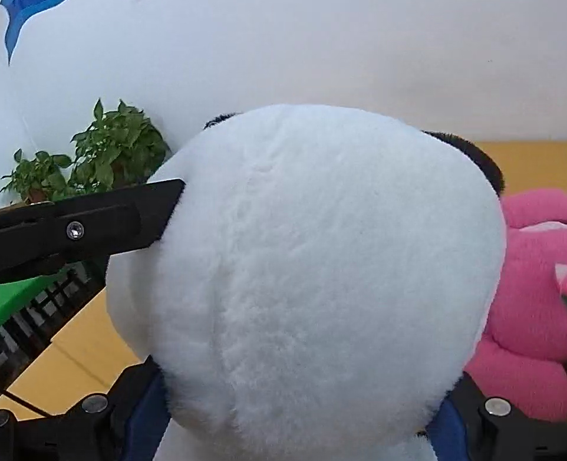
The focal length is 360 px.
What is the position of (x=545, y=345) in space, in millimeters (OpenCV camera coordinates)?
(219, 97, 235)

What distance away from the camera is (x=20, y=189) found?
1.796 m

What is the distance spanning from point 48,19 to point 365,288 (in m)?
1.927

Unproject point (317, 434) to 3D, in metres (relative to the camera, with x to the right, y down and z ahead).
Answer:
(0.009, 0.056, 0.088)

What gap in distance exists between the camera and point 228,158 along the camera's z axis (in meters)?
0.098

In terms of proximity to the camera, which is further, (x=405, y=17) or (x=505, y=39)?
(x=405, y=17)

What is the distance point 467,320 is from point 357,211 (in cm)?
4.4

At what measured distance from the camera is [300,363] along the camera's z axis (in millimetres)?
86

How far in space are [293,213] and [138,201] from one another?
0.150 feet

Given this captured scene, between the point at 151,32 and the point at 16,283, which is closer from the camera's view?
the point at 16,283

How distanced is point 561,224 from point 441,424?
0.293 meters

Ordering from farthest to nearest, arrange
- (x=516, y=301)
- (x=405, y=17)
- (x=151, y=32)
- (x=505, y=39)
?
(x=151, y=32)
(x=405, y=17)
(x=505, y=39)
(x=516, y=301)

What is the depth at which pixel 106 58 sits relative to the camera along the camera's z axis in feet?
3.943

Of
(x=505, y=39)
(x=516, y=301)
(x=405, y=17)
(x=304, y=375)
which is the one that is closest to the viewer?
(x=304, y=375)

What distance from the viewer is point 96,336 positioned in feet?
1.821

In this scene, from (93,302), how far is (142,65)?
88.8 cm

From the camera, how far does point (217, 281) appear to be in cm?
9.2

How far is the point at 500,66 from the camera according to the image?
63.3 centimetres

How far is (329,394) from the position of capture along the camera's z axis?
8.6 centimetres

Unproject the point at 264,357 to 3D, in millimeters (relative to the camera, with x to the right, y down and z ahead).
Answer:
(-5, 32, 87)

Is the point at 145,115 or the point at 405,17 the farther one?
the point at 145,115

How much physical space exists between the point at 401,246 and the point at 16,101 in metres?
2.621

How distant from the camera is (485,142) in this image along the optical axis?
29.13 inches
